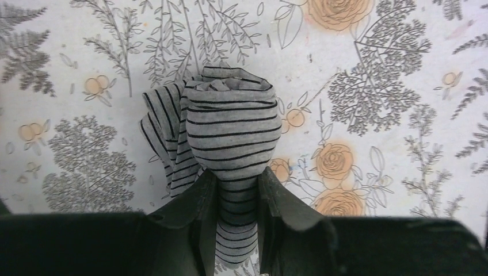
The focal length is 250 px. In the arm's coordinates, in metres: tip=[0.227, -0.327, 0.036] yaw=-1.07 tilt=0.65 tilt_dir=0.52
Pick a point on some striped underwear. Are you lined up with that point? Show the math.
Striped underwear: at (210, 123)
Where the gripper would land if it went straight down: (241, 171)
Error right in the image ~ -0.014 m
Error up in the image ~ 0.033 m
Image right, in the arm's axes = (cos(yaw), sin(yaw)) = (cos(-1.07), sin(-1.07)) = (0.480, -0.877)
Image up, in the arm's axes = (-sin(yaw), cos(yaw)) = (0.877, 0.480)
Move = error right * image right + error up * image up = -0.014 * (0.480, -0.877) + 0.033 * (0.877, 0.480) = (0.022, 0.028) m
Goal = tip + move = (0.227, -0.327) + (0.022, 0.028) = (0.249, -0.299) m
Length of the move = sqrt(0.022**2 + 0.028**2) = 0.036 m
Lined up (within 0.02 m)? 0.036 >= 0.02, so no
